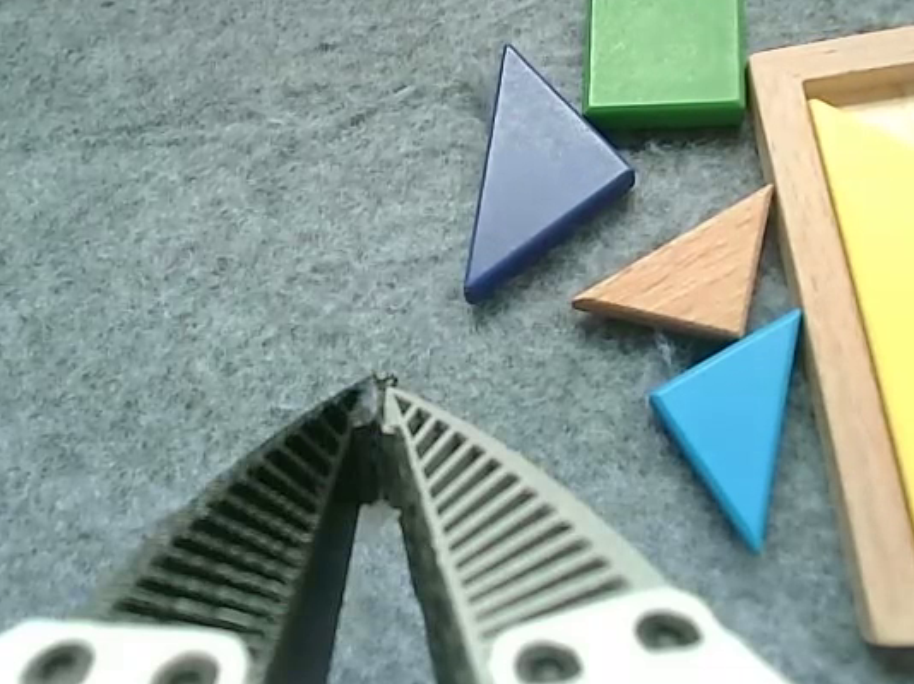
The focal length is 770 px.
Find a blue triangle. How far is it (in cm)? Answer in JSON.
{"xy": [736, 412], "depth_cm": 14.6}
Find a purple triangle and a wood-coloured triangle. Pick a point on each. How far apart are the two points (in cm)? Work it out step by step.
Purple triangle: at (536, 173), depth ≈ 17.3 cm
Wood-coloured triangle: at (690, 283), depth ≈ 15.6 cm
Offset in the image plane ≈ 3.8 cm
Depth offset = 17.3 − 15.6 = 1.7 cm
Distance = √(offset in the image plane² + depth offset²) = √(3.8² + 1.7²) = 4.2 cm
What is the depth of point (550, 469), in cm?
16.0
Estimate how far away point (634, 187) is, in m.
0.176
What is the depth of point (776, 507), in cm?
14.7
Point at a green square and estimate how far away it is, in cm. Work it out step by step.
Position in the image: (664, 48)
Opposite edges: (585, 57), (744, 53)
Size in the image = √((744 − 585)² + (57 − 53)²) = 159 px
Physical size ≈ 3.4 cm
Distance from the camera = focal length × physical size ÷ size in the image = 770 × 3.4 ÷ 159 = 16.5 cm
